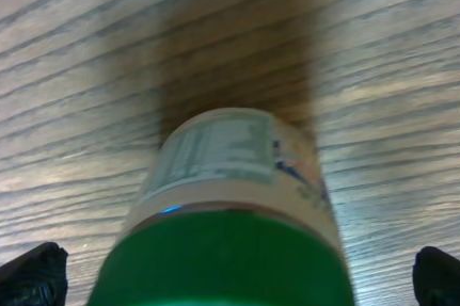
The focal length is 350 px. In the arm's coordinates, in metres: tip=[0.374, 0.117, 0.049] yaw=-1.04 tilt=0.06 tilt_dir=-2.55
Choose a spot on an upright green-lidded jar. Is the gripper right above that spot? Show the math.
Upright green-lidded jar: at (232, 234)
Where the gripper would land: (249, 158)
Offset right in the picture ≈ -0.003 m
Offset up in the picture ≈ 0.024 m, after correcting for the viewing angle (in raw pixels, the point is below the landing spot)
Picture right, in the arm's axes = (cos(yaw), sin(yaw)) = (cos(-1.04), sin(-1.04)) = (0.506, -0.862)
Picture up, in the arm's axes = (-sin(yaw), cos(yaw)) = (0.862, 0.506)
Move = offset right × picture right + offset up × picture up = -0.003 × (0.506, -0.862) + 0.024 × (0.862, 0.506) = (0.019, 0.015) m
New position = tip + move = (0.374, 0.117) + (0.019, 0.015) = (0.393, 0.132) m
Length of the move = √(0.019² + 0.015²) = 0.024 m
Lined up (within 0.02 m)? 0.024 ≥ 0.02, so no
